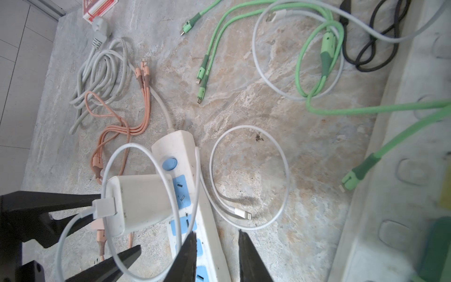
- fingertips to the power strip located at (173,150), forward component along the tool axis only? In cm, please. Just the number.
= 11.2
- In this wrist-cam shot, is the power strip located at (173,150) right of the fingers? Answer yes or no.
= No.
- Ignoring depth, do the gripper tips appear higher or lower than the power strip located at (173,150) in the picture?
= Lower.
